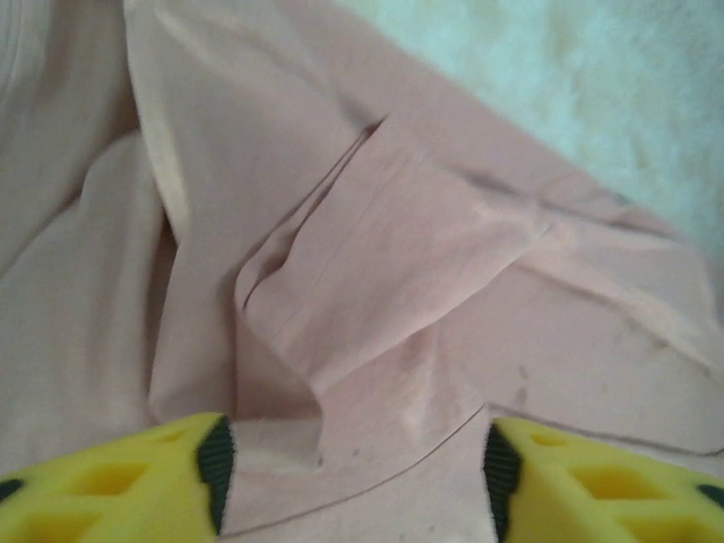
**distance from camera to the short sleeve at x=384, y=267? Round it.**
Approx. 8 inches.

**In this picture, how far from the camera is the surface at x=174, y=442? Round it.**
Approx. 3 inches.

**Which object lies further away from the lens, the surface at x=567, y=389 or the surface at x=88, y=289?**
The surface at x=567, y=389.

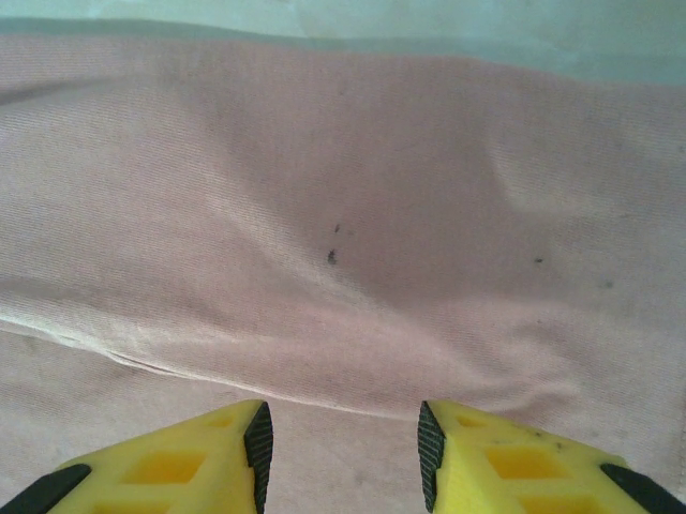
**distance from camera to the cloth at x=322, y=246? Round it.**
Approx. 5 inches.

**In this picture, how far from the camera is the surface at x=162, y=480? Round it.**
Approx. 3 inches.

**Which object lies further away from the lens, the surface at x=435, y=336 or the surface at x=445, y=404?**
The surface at x=435, y=336.

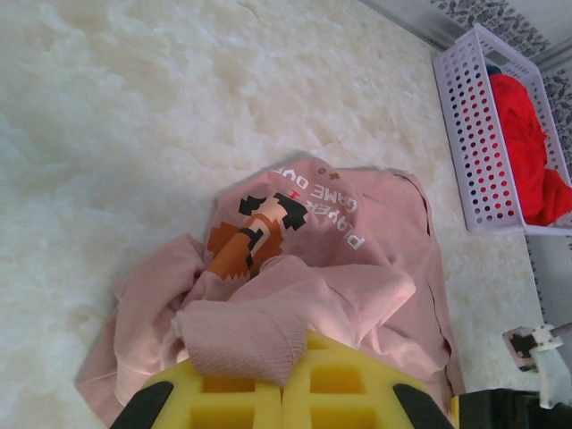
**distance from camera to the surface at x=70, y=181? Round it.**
Approx. 10 inches.

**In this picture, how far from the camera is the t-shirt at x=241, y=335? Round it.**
Approx. 3 inches.

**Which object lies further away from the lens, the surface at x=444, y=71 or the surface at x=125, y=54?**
The surface at x=444, y=71.

